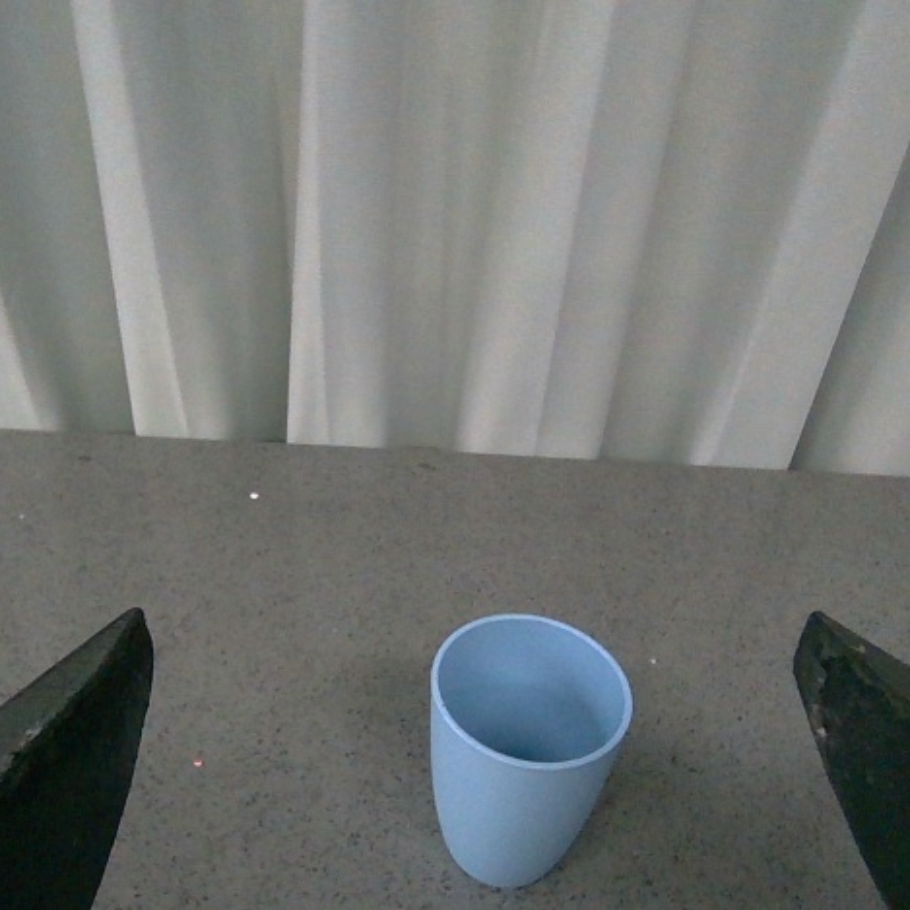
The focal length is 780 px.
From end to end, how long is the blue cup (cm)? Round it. 11 cm
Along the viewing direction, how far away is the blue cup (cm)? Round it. 36 cm
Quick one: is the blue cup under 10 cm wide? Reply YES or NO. YES
